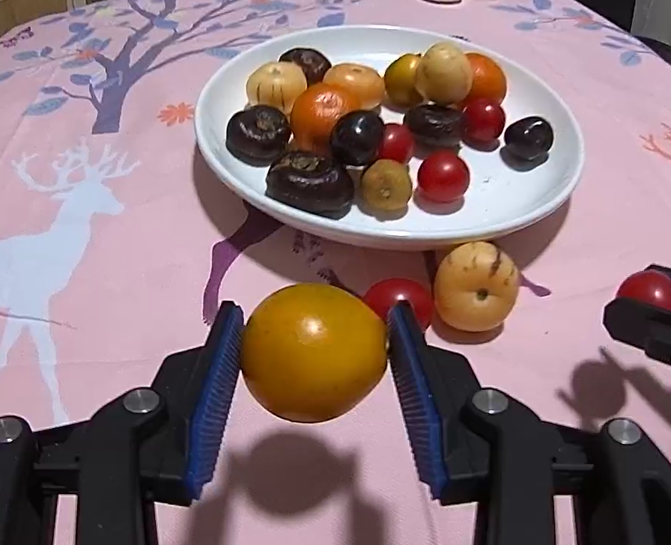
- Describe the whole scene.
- A black gripper with blue ridged pads holds a yellow-orange fruit over a pink tablecloth decorated with a white deer and a tree. Behind it is a white plate of small red, orange, pale yellow and dark fruits or vegetables, with a couple more lying on the cloth. At the right edge, part of another black device has a red round item at its tip.
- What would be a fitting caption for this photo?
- A robotic gripper holds a round fruit above a patterned tablecloth near a plate of mixed produce.
- Could you estimate how far the yellow-orange fruit @ (314, 361) is from the camera? Answer in inches.
- That's 4.2 inches.
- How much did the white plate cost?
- The photo can't tell me that.
